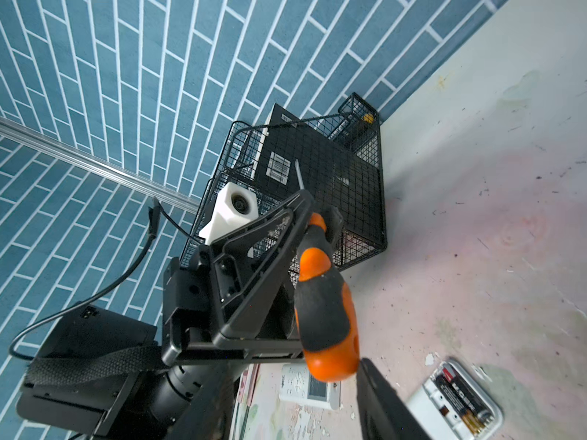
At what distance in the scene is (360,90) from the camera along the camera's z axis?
499mm

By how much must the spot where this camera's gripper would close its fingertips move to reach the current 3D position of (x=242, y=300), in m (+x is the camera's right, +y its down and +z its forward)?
(-0.026, -0.013, 0.042)

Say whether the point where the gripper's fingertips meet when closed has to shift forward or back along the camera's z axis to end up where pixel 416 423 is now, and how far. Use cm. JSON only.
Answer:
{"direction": "back", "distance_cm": 2.8}

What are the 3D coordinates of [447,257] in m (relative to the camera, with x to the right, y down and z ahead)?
(0.172, 0.039, 0.280)

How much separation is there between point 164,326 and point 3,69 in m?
0.813

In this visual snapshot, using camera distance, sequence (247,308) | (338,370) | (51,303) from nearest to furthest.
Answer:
1. (338,370)
2. (247,308)
3. (51,303)

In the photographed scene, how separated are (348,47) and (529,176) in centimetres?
34.3

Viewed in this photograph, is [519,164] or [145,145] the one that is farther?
[145,145]

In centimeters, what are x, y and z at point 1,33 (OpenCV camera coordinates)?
(-57.7, -34.5, 50.2)

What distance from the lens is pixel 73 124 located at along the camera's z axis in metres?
0.663

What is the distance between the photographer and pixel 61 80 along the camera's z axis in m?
0.565

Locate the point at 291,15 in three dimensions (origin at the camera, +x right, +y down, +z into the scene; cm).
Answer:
(-0.4, -31.2, 42.0)

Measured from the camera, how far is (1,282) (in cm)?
55.7

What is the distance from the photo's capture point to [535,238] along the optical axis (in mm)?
216

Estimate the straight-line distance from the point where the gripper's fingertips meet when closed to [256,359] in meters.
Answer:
0.065

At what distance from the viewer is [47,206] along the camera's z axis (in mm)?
662

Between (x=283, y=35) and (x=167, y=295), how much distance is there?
1.498ft

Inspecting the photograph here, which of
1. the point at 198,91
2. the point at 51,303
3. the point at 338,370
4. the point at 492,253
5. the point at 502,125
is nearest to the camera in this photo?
the point at 338,370

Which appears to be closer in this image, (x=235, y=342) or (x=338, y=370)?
(x=338, y=370)

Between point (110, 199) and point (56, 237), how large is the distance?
161 mm

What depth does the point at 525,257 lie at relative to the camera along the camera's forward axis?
0.217m

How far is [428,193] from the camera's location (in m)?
0.336

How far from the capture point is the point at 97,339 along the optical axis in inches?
5.83

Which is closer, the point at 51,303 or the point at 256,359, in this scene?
the point at 256,359

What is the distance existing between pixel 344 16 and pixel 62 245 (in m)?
0.812

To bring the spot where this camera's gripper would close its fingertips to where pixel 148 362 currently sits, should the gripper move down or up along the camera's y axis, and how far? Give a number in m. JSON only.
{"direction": "down", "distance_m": 0.027}

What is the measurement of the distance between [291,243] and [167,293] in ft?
0.257
